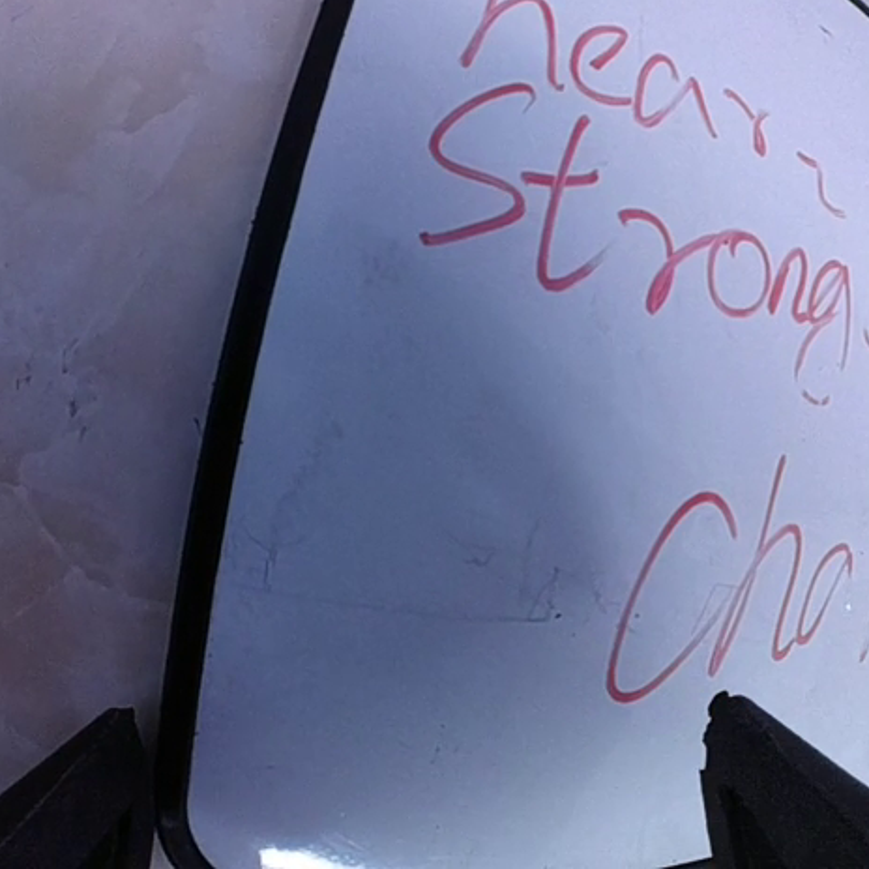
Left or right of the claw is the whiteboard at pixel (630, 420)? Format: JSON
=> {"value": "right"}
